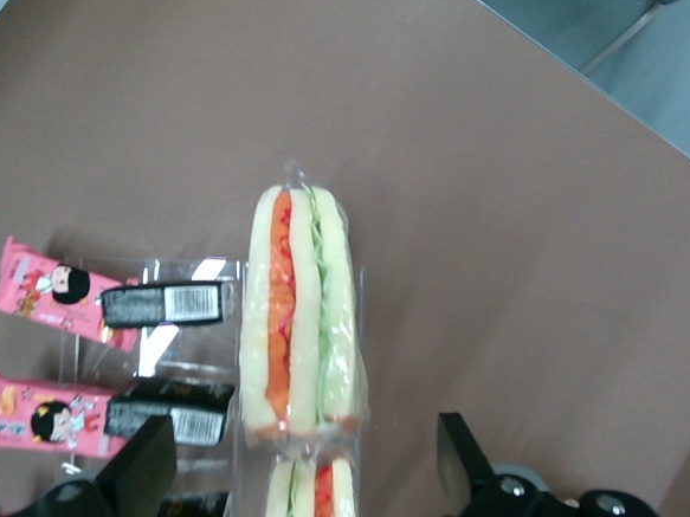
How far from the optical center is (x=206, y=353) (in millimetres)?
418

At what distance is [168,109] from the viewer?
42.8 centimetres

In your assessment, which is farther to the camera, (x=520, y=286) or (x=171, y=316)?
(x=520, y=286)

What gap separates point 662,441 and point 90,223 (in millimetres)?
605

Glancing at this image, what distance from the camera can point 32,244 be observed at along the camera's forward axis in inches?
16.15

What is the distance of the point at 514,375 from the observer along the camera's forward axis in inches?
17.83

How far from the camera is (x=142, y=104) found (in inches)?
16.75

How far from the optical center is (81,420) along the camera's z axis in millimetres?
347

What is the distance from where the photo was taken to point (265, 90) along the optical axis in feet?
1.437

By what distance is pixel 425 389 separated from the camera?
1.453 ft

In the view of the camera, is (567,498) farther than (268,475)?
Yes

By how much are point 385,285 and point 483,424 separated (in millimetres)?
168

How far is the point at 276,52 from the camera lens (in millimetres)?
441

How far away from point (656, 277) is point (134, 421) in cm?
49.9

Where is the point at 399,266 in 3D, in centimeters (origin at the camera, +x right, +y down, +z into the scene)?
(5.3, 0.8, 44.5)

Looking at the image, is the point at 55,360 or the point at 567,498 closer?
the point at 55,360

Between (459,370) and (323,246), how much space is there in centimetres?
26.7

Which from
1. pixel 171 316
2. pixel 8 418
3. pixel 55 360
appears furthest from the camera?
pixel 55 360

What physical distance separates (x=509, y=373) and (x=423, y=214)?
17.9 cm

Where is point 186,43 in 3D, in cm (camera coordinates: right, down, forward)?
(-15.1, -20.6, 43.2)

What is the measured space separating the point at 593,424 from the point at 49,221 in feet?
1.847

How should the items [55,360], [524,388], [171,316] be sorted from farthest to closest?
[524,388]
[55,360]
[171,316]

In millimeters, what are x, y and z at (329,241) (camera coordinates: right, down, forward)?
(-8, -9, 244)
